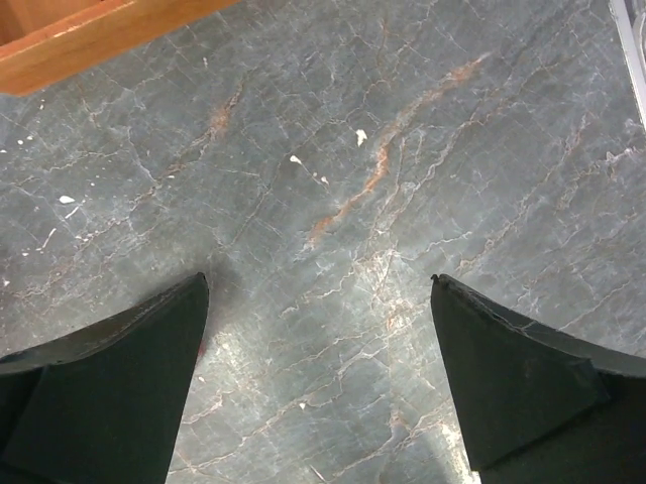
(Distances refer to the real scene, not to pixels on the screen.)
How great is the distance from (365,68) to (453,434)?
0.934 ft

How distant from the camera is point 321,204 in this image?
27.6 centimetres

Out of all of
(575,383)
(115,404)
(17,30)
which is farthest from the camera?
(17,30)

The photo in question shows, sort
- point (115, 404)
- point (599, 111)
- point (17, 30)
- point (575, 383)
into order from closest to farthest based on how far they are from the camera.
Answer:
point (575, 383)
point (115, 404)
point (17, 30)
point (599, 111)

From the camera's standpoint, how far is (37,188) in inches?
10.57

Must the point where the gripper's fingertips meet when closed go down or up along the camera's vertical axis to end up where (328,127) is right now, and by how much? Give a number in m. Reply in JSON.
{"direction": "up", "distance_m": 0.095}

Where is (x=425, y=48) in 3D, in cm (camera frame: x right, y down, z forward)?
(6.8, -12.9, 25.9)

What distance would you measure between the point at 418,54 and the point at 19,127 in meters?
0.271

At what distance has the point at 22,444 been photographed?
0.207 ft

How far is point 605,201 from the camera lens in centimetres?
28.2

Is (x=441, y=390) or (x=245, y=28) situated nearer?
(x=245, y=28)

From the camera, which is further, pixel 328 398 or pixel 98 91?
pixel 328 398

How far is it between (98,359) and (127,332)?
0.043ft

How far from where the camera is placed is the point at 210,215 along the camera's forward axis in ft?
0.903

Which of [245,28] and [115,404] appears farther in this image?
[245,28]

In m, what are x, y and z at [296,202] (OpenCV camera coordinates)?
(-0.018, -0.029, 0.275)

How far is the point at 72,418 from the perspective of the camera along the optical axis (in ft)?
0.236

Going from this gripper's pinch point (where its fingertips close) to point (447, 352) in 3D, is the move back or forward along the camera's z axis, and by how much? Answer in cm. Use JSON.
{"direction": "back", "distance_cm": 1.9}

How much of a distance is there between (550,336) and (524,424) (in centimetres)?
2.1

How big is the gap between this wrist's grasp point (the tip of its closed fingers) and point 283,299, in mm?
143

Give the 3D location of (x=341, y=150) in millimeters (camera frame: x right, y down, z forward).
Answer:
(13, -63, 270)

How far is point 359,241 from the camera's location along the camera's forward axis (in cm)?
28.2

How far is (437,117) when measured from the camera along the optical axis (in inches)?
10.54

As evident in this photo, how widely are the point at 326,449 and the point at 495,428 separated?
252mm

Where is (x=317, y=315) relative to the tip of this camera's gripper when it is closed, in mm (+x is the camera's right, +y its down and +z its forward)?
(-2, 36, 142)

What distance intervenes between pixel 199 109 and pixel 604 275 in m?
0.316

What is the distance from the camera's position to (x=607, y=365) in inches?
2.60
